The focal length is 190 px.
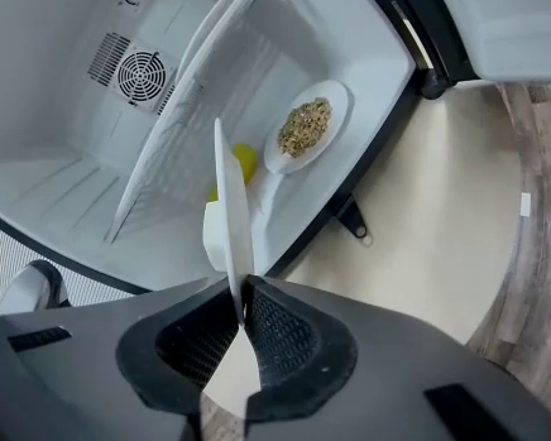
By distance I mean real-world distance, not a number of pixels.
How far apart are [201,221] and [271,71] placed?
309 mm

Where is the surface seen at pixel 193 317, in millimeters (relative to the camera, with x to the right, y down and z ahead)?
(-31, 40, 70)

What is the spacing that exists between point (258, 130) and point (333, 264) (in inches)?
10.13

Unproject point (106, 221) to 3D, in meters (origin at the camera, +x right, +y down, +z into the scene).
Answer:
(-0.218, 0.011, 0.194)

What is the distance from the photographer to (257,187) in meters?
0.297

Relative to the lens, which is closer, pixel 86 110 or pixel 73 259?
pixel 73 259

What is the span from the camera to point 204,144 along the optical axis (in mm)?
311

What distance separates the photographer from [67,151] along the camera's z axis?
7.77 inches

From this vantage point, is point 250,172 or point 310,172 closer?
point 310,172

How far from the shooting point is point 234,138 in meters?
0.321

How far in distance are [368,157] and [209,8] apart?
32.9 centimetres

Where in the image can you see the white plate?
[229, 196]

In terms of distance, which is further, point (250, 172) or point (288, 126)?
point (250, 172)

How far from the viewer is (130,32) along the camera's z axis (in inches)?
6.05

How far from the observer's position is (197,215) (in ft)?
1.176

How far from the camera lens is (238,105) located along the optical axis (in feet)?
0.952

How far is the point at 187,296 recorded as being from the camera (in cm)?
8.0

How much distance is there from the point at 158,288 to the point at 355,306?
208mm
